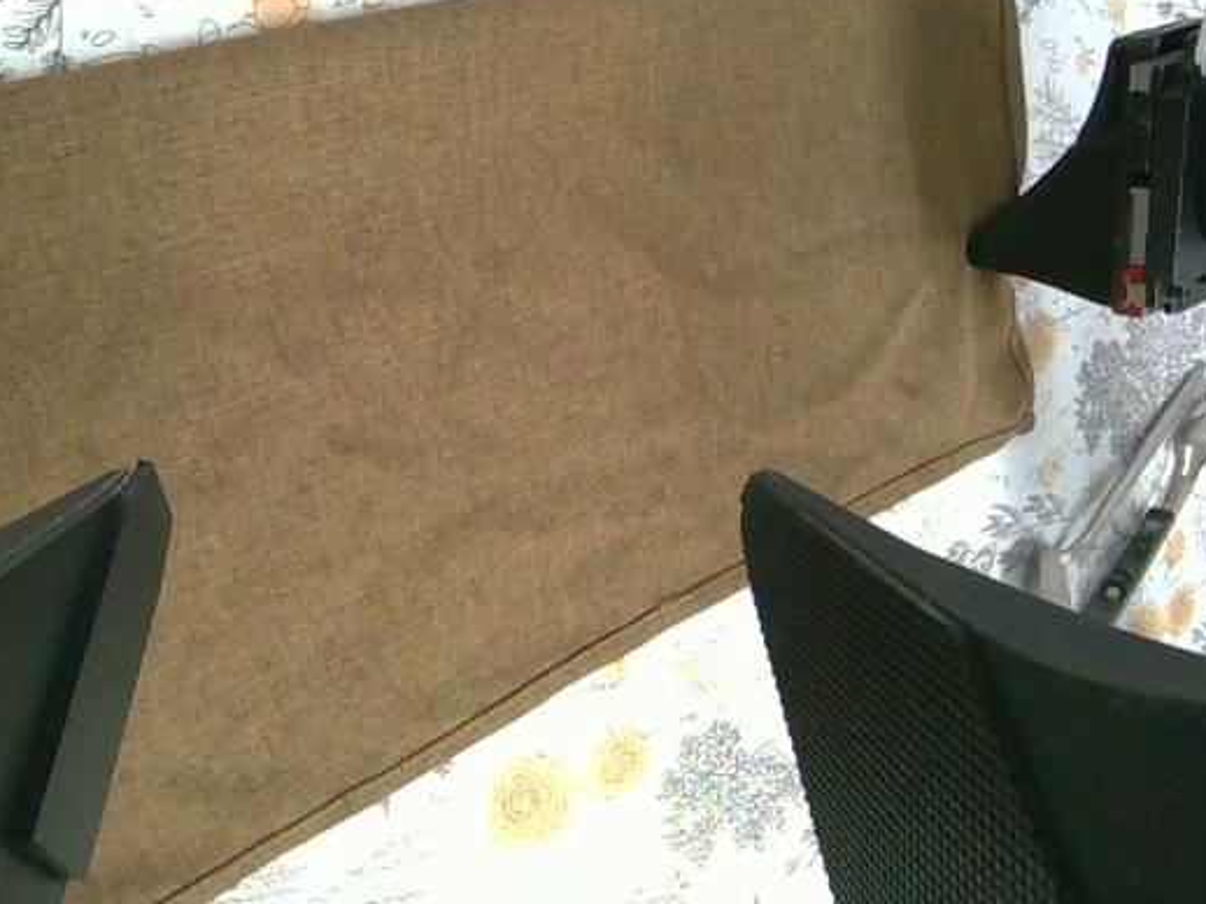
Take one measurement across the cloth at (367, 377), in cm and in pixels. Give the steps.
Actual size ≈ 23.7 cm
Edge pixels: (303, 28), (439, 761)
Apparent size = √((439 − 303)² + (761 − 28)²) = 746 px
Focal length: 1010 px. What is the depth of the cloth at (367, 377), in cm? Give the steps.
Depth = focal length × actual size / apparent size = 1010 × 23.7 / 746 = 32.1 cm
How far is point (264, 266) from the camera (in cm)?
29.3
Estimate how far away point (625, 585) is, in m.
0.366
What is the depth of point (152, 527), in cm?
14.4
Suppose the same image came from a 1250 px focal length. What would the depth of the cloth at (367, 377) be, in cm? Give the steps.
Depth = focal length × actual size / apparent size = 1250 × 23.7 / 746 = 39.7 cm
